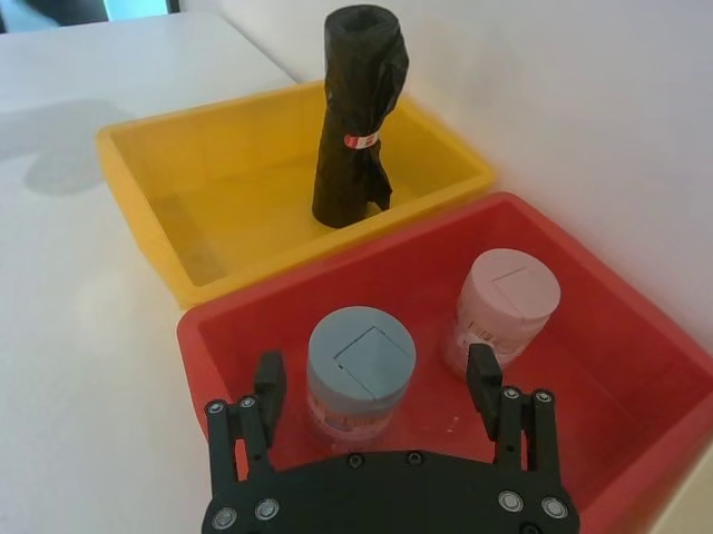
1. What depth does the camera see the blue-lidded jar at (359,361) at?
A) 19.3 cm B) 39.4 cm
A
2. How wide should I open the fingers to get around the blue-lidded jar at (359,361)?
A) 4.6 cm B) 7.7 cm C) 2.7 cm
A
